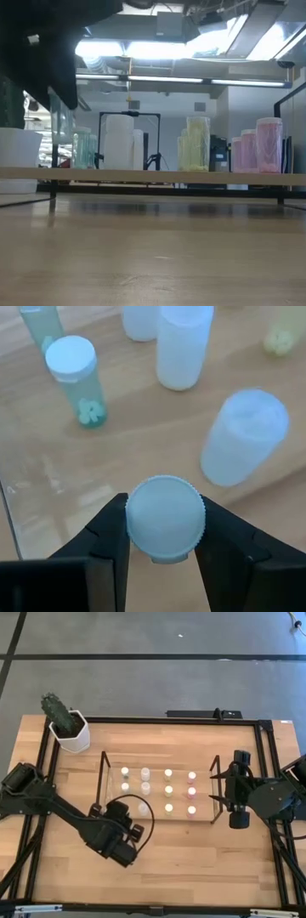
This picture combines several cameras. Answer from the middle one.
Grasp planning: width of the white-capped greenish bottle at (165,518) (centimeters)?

2.7

